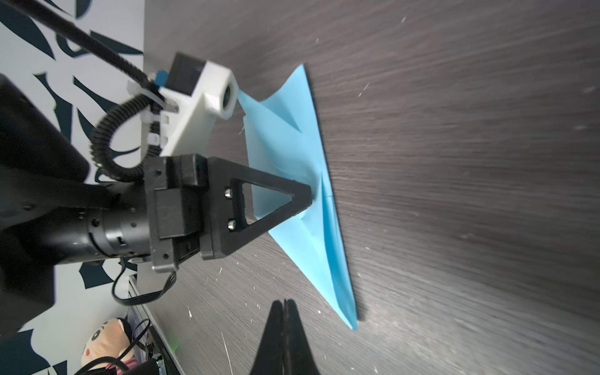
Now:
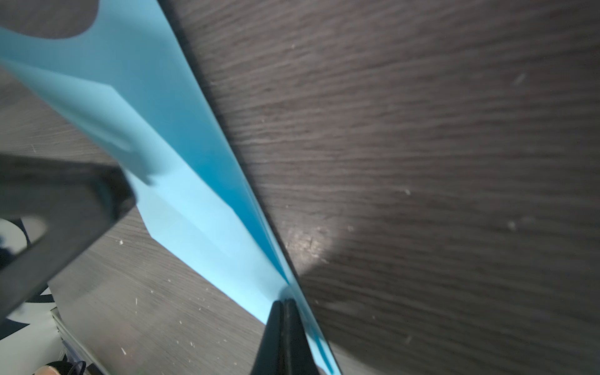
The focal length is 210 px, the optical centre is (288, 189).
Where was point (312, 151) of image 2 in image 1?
[370, 188]
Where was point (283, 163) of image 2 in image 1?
[353, 191]
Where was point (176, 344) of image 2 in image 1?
[244, 306]
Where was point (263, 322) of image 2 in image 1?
[320, 287]
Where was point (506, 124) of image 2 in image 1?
[460, 190]
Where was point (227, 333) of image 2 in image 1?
[289, 297]
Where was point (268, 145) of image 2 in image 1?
[346, 181]
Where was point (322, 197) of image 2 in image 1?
[372, 212]
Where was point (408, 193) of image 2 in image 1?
[416, 215]
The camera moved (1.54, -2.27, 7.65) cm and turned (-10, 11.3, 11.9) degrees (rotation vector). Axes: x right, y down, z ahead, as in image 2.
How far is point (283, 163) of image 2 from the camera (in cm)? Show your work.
Match in image 1: (353, 191)
Lens distortion: small
Corrected for the turn = (353, 191) rotated by (10, -11.3, -11.9) degrees = (306, 146)
Disparity in x = 306 − 283 = 23 px
Pixels from centre = 306 − 288 = 18 px
Depth = (focal length × move right − pixels from centre × move ahead) ÷ disparity = (210 × 1.54 − 18 × 7.65) ÷ 23 = (323.4 − 137.7) ÷ 23 = 185.7 ÷ 23 = 8.1 cm
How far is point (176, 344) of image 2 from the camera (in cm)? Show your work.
Match in image 1: (244, 306)
Lens distortion: small, but non-square pixels can throw off triangulation
Depth by eye ≈ 17.0 cm
